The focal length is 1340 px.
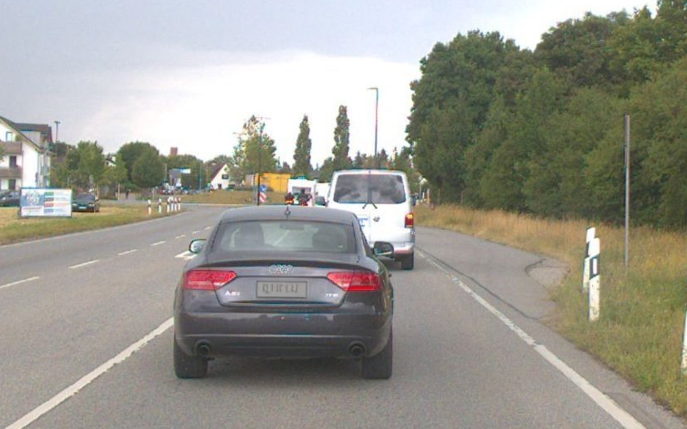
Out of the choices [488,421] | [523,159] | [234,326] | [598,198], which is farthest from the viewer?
[523,159]

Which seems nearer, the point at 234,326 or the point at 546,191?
the point at 234,326

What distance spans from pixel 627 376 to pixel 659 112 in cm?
3595

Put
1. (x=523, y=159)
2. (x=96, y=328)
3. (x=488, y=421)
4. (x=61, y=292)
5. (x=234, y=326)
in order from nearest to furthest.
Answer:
1. (x=488, y=421)
2. (x=234, y=326)
3. (x=96, y=328)
4. (x=61, y=292)
5. (x=523, y=159)

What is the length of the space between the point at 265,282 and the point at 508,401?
2.06 meters

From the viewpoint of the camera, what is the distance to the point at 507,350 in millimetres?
13578

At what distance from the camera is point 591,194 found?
185 ft

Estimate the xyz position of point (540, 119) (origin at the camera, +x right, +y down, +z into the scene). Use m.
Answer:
(9.78, -4.47, 66.22)

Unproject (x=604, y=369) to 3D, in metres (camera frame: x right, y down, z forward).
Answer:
(2.36, 1.34, 12.07)

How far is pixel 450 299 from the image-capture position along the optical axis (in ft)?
65.6

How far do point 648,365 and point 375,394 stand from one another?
2.32 meters

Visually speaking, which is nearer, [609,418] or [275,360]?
[609,418]

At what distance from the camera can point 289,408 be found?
9.90 metres

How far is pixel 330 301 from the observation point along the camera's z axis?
408 inches

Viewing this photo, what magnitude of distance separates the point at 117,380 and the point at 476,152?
227ft

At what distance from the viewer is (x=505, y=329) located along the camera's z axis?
15650mm

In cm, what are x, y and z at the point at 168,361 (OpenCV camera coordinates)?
(-160, 129, 1243)

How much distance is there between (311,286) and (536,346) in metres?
4.21

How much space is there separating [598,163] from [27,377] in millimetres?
43393

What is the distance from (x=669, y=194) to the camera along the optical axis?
47.3 metres

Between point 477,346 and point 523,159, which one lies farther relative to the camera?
point 523,159

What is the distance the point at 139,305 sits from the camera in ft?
60.6

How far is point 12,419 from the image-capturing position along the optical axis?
30.3ft
